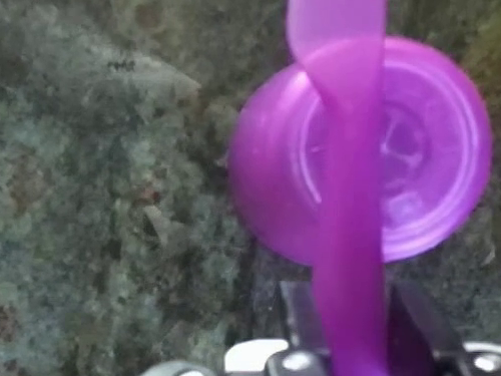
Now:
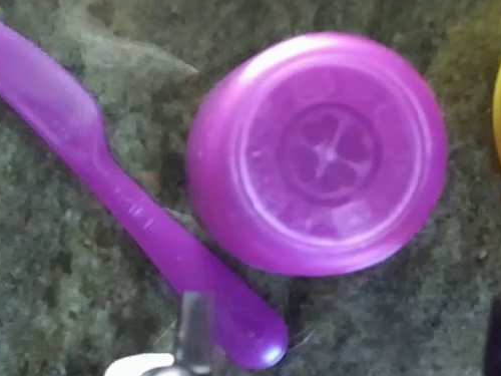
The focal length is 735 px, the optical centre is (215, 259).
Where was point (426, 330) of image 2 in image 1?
[459, 314]
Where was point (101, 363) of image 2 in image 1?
[149, 347]
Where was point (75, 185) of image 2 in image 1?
[125, 176]
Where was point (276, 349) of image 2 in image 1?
hidden
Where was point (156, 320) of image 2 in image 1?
[200, 305]
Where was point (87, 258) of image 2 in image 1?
[136, 245]
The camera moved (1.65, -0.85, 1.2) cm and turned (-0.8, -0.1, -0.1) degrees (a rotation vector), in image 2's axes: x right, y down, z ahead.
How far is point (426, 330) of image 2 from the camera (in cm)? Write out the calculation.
Match in image 1: (459, 314)
Lens distortion: small
Without the rotation = (459, 314) rotated by (0.8, 0.1, 0.1) degrees = (460, 304)
Shift in x = 460 − 426 = 34 px
Pixels from centre = 460 − 215 = 245 px
Depth = (focal length × move right − pixels from centre × move ahead) / shift = (735 × 1.65 − 245 × 1.2) / 34 = (1212.75 − 294) / 34 = 918.75 / 34 = 27.0 cm
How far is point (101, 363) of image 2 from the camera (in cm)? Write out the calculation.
Match in image 1: (149, 347)
Lens distortion: small
Without the rotation = (149, 347) rotated by (0.8, 0.1, 0.1) degrees = (150, 336)
Shift in x = 150 − 101 = 49 px
Pixels from centre = 150 − 215 = -65 px
Depth = (focal length × move right − pixels from centre × move ahead) / shift = (735 × 1.65 − (-65) × 1.2) / 49 = (1212.75 − (-78)) / 49 = 1290.75 / 49 = 26.3 cm
